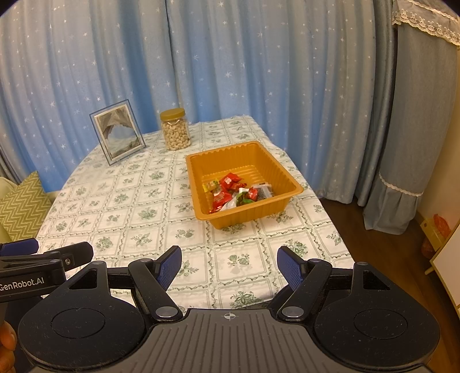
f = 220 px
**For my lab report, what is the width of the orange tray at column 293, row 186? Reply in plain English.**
It measures about 0.22 meters.

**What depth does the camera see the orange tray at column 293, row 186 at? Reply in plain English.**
0.43 meters, roughly.

